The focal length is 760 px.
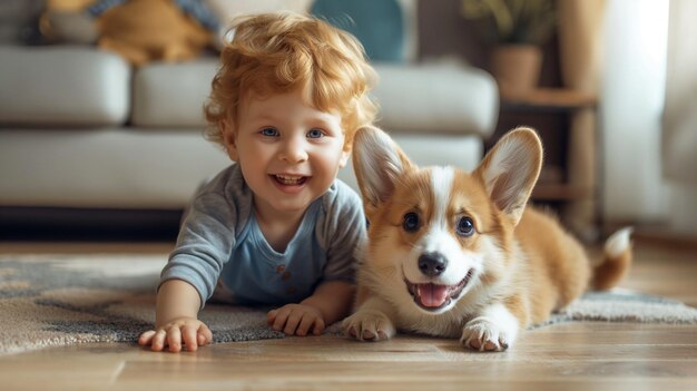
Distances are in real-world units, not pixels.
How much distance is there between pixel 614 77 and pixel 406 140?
1.22m

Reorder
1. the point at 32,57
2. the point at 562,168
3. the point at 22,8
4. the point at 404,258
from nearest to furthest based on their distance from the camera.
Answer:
1. the point at 404,258
2. the point at 32,57
3. the point at 22,8
4. the point at 562,168

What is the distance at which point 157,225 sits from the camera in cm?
323

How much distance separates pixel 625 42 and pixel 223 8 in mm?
1696

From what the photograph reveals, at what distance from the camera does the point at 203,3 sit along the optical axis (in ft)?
10.0

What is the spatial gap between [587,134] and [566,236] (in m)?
1.94

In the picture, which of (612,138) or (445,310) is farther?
(612,138)

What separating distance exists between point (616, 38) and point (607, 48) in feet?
0.18

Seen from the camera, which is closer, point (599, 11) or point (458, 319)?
point (458, 319)

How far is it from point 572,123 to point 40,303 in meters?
2.68

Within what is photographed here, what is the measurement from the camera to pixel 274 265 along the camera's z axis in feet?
4.46

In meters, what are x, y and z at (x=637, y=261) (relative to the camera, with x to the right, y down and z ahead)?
(0.93, 0.21, 2.45)

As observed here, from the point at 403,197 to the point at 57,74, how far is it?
165 cm

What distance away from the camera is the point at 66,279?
171 centimetres

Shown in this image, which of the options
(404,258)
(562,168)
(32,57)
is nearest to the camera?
(404,258)

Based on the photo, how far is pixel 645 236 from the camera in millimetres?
3041

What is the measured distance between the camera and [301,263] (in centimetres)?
139

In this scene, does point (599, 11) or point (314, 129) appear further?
point (599, 11)

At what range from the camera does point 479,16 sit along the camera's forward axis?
145 inches

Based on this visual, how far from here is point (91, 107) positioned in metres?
2.41

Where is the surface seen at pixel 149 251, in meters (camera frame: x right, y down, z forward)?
(-0.64, 0.18, 2.45)

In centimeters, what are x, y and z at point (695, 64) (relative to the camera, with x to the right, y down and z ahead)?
(126, -48, 278)

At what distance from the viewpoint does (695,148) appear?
8.98 ft
